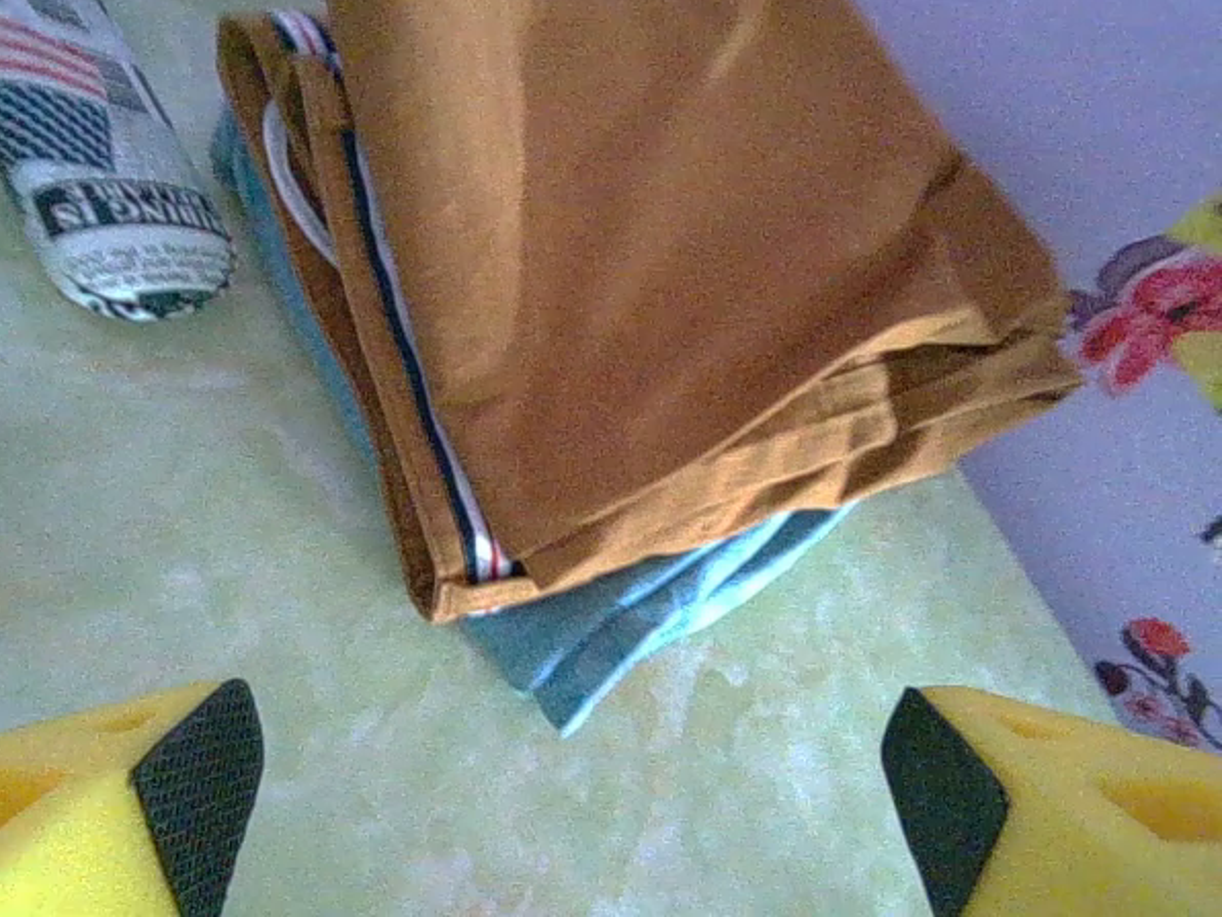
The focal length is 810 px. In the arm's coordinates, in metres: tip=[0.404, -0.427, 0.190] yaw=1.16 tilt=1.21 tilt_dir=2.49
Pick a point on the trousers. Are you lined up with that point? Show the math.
Trousers: at (669, 241)
Spot straight below the gripper: (237, 849)
Gap right in the picture ≈ 0.086 m
Gap up in the picture ≈ 0.200 m
Picture right, in the arm's axes = (cos(yaw), sin(yaw)) = (cos(1.16), sin(1.16)) = (0.399, 0.917)
Picture up, in the arm's axes = (-sin(yaw), cos(yaw)) = (-0.917, 0.399)
Move = gap right · picture right + gap up · picture up = 0.086 · (0.399, 0.917) + 0.200 · (-0.917, 0.399) = (-0.149, 0.159) m
New position = tip + move = (0.404, -0.427) + (-0.149, 0.159) = (0.255, -0.268) m
Length of the move = √((-0.149)² + 0.159²) = 0.218 m
Lined up (within 0.02 m)? 0.218 ≥ 0.02, so no
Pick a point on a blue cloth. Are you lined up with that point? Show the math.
Blue cloth: at (607, 632)
Spot straight below the gripper: (237, 849)
Gap right in the picture ≈ 0.093 m
Gap up in the picture ≈ 0.068 m
Picture right, in the arm's axes = (cos(yaw), sin(yaw)) = (cos(1.16), sin(1.16)) = (0.399, 0.917)
Picture up, in the arm's axes = (-sin(yaw), cos(yaw)) = (-0.917, 0.399)
Move = gap right · picture right + gap up · picture up = 0.093 · (0.399, 0.917) + 0.068 · (-0.917, 0.399) = (-0.025, 0.112) m
New position = tip + move = (0.404, -0.427) + (-0.025, 0.112) = (0.379, -0.315) m
Length of the move = √((-0.025)² + 0.112²) = 0.115 m
Lined up (within 0.02 m)? 0.115 ≥ 0.02, so no
